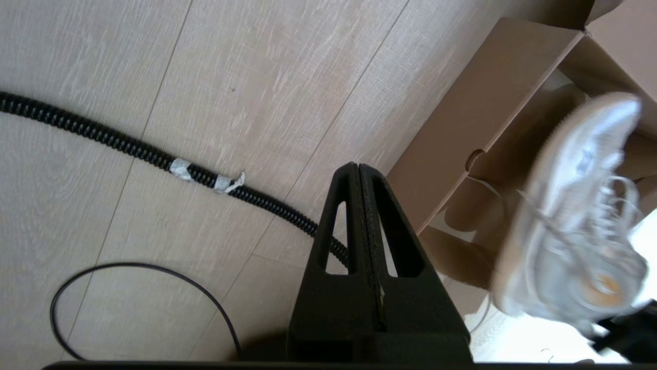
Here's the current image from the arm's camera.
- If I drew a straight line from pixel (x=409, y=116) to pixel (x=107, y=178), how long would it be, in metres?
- ~0.410 metres.
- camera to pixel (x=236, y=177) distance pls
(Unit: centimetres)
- ~46.9 centimetres.
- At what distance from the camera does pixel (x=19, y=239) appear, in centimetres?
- ~46.4 centimetres.
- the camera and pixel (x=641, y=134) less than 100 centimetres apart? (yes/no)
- Yes.
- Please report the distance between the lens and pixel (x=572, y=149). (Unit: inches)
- ~14.7 inches.
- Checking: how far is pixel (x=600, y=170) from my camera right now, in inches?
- ~15.3 inches.
